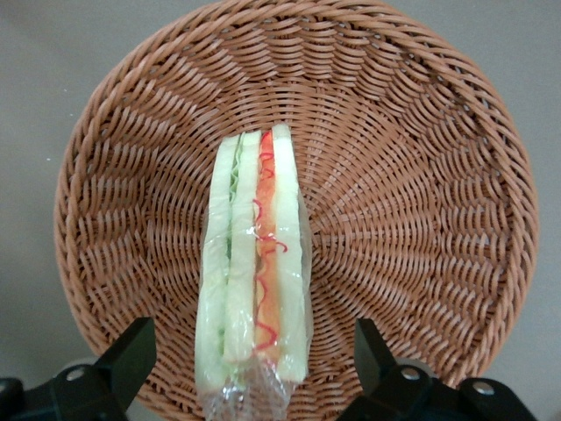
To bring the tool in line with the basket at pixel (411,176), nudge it right.
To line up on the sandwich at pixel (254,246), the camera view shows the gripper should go up.
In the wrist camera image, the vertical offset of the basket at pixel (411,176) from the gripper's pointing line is 6.6 centimeters up.
